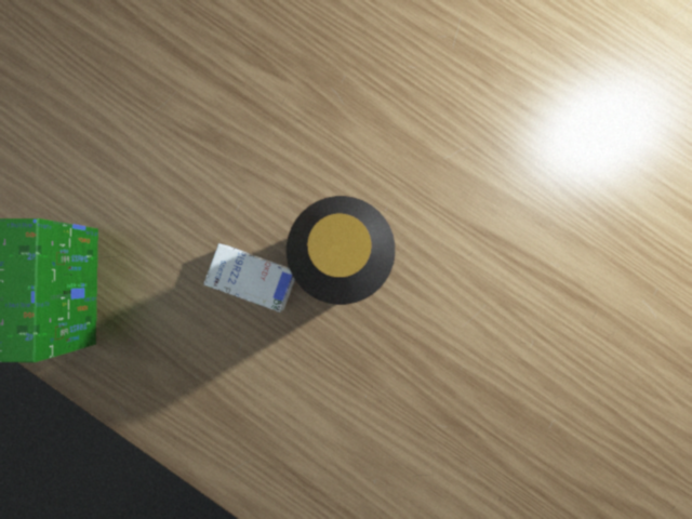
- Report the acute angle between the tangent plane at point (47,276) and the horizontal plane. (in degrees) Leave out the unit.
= 90
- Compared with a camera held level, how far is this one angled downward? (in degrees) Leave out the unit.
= 88
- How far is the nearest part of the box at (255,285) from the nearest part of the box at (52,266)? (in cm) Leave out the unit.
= 9.4
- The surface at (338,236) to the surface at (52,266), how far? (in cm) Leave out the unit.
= 21.6
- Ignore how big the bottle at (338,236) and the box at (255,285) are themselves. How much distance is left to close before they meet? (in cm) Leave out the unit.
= 0.7
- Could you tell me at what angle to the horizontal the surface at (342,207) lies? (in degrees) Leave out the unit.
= 55
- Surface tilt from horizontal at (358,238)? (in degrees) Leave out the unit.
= 0
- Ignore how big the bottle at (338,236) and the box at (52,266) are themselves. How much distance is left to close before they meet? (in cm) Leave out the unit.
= 16.7
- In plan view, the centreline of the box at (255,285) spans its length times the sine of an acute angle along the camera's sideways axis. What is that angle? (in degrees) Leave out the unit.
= 70
